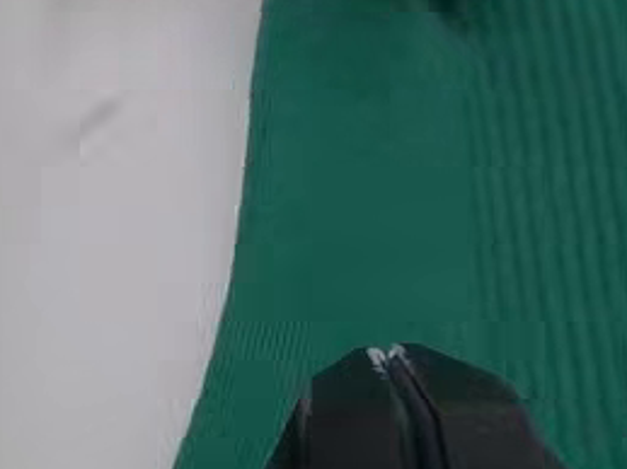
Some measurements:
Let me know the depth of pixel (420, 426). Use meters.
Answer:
0.074 meters
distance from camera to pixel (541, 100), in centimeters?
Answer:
17.3 centimeters
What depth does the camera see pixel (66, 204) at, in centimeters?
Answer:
17.2 centimeters
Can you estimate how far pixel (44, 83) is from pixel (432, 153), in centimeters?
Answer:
8.1 centimeters
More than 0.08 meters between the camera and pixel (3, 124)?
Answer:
Yes
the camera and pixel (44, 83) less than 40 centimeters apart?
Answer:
Yes
